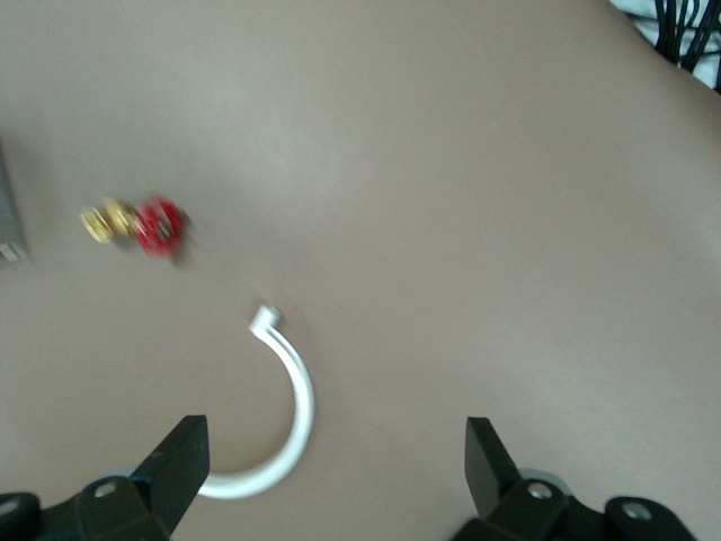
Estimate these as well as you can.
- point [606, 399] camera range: 399 mm
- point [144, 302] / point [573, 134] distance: 432 mm
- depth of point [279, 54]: 408 mm
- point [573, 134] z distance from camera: 396 mm
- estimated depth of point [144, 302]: 418 mm
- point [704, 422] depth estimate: 395 mm
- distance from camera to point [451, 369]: 405 mm
